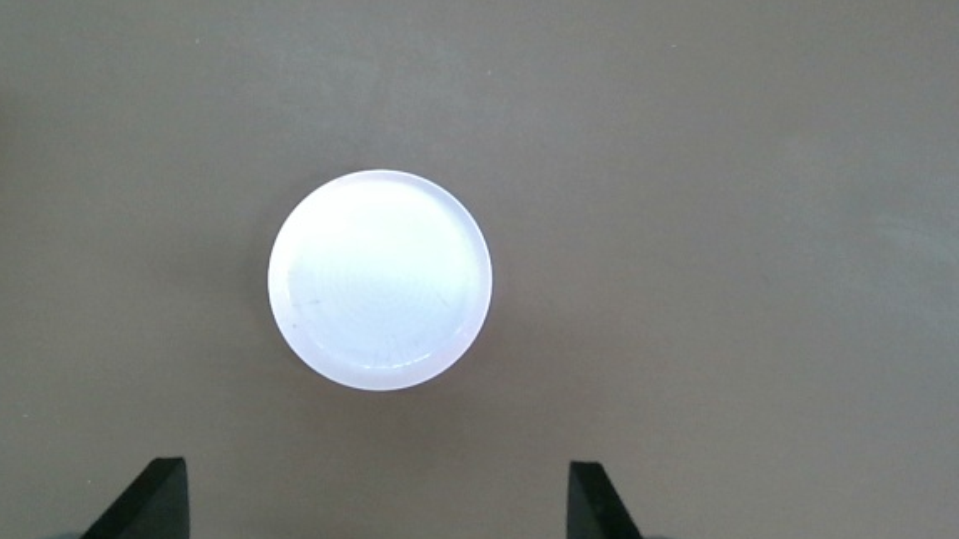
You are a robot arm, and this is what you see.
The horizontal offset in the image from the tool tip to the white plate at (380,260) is 0.025 m to the left.
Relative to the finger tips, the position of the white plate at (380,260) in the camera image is higher.
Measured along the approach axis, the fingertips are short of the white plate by 0.387 m.
